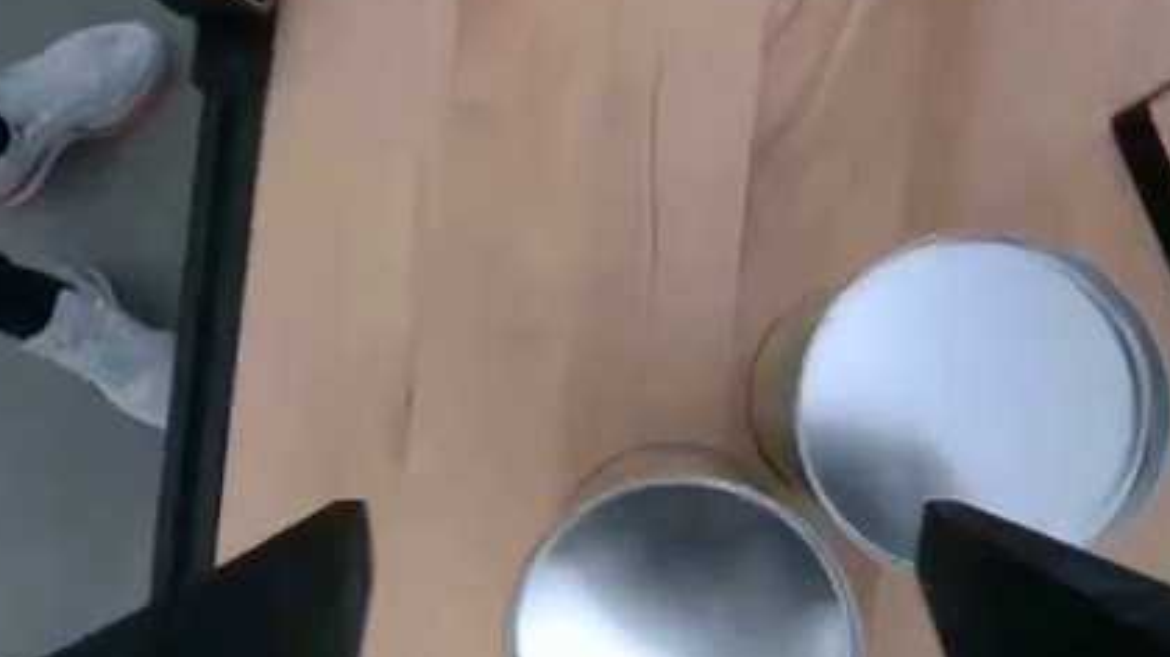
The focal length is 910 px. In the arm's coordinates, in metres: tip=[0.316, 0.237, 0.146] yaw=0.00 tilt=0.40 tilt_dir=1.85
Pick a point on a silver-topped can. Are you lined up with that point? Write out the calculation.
Silver-topped can: at (683, 630)
Spot straight below the gripper: (667, 487)
Gap right in the image ≈ 0.003 m
Gap up in the image ≈ -0.027 m
Image right, in the arm's axes = (cos(yaw), sin(yaw)) = (cos(0.00), sin(0.00)) = (1.000, 0.000)
Image up, in the arm's axes = (-sin(yaw), cos(yaw)) = (0.000, 1.000)
Move = gap right × image right + gap up × image up = 0.003 × (1.000, 0.000) + (-0.027) × (0.000, 1.000) = (0.003, -0.027) m
New position = tip + move = (0.316, 0.237) + (0.003, -0.027) = (0.319, 0.210) m
Length of the move = √(0.003² + (-0.027)²) = 0.027 m
Lined up (within 0.02 m)? 0.027 ≥ 0.02, so no
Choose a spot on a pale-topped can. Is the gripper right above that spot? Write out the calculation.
Pale-topped can: at (976, 396)
Spot straight below the gripper: (667, 487)
Gap right in the image ≈ 0.056 m
Gap up in the image ≈ 0.017 m
Image right, in the arm's axes = (cos(yaw), sin(yaw)) = (cos(0.00), sin(0.00)) = (1.000, 0.000)
Image up, in the arm's axes = (-sin(yaw), cos(yaw)) = (0.000, 1.000)
Move = gap right × image right + gap up × image up = 0.056 × (1.000, 0.000) + 0.017 × (0.000, 1.000) = (0.056, 0.017) m
New position = tip + move = (0.316, 0.237) + (0.056, 0.017) = (0.372, 0.254) m
Length of the move = √(0.056² + 0.017²) = 0.059 m
Lined up (within 0.02 m)? 0.059 ≥ 0.02, so no
